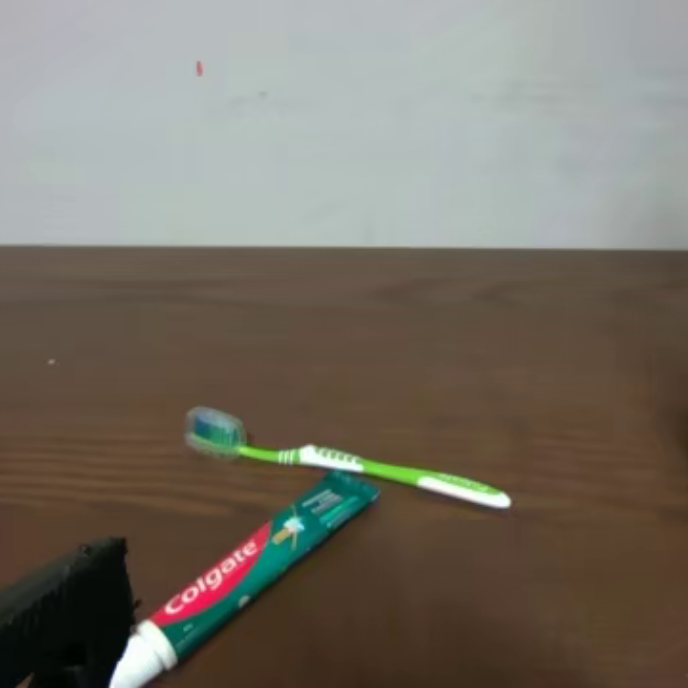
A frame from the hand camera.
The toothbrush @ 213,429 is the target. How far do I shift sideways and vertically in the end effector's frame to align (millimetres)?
116 millimetres to the left, then 128 millimetres down
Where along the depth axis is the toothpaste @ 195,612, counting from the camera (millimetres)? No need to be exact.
255 millimetres
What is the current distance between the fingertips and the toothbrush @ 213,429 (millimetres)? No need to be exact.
286 millimetres
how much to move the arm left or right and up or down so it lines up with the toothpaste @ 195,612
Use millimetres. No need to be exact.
90 millimetres to the left, then 139 millimetres down
